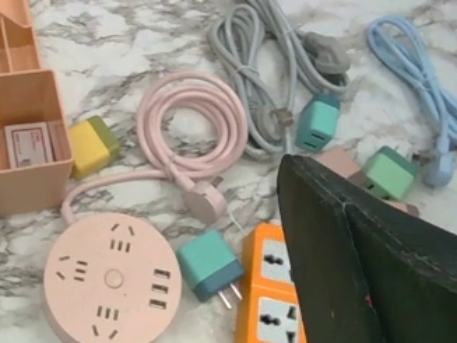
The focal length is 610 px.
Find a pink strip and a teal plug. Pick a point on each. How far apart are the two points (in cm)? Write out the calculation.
Pink strip: pixel (112, 283), depth ≈ 46.7 cm
Teal plug: pixel (211, 263), depth ≈ 49.3 cm
Offset in the image plane ≈ 8.0 cm
Depth offset = 49.3 - 46.7 = 2.6 cm
Straight-line distance = √(offset in the image plane² + depth offset²) = √(8.0² + 2.6²) = 8.4 cm
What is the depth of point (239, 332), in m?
0.481
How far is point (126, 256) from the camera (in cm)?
48.1
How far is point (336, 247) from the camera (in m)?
0.109
